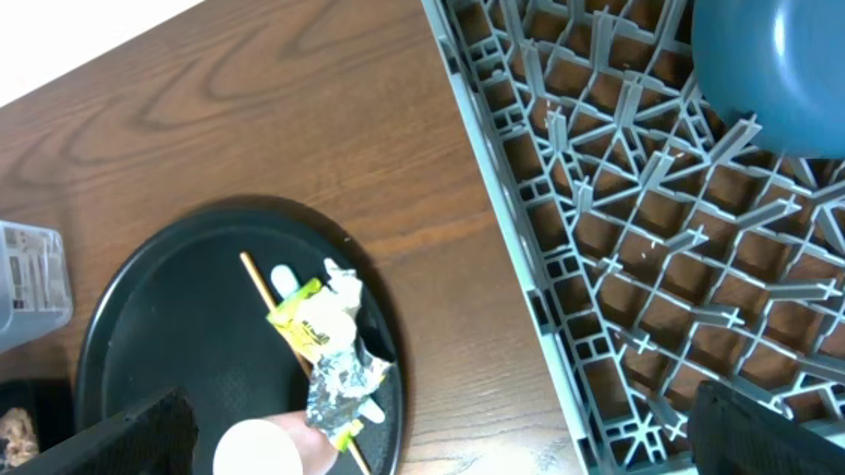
Centering the tool tip on the thin stick at (244, 255) calls for a sideways translation of 19.6 cm left.
Counting only the direction the gripper points, the thin stick at (244, 255) is ahead of the jaw tips by 35.7 cm.
